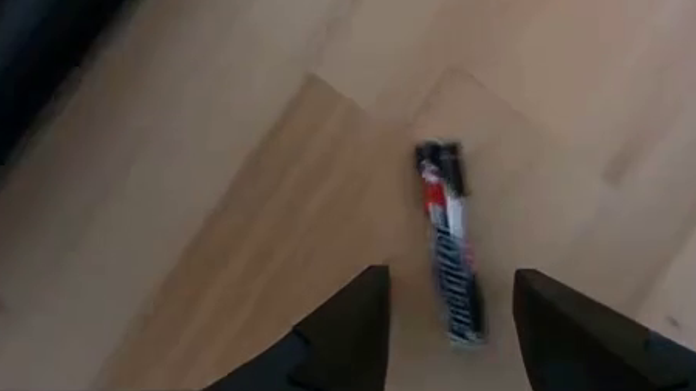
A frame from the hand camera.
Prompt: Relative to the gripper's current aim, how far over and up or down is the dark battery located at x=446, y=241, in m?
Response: 0.001 m left; 0.012 m up

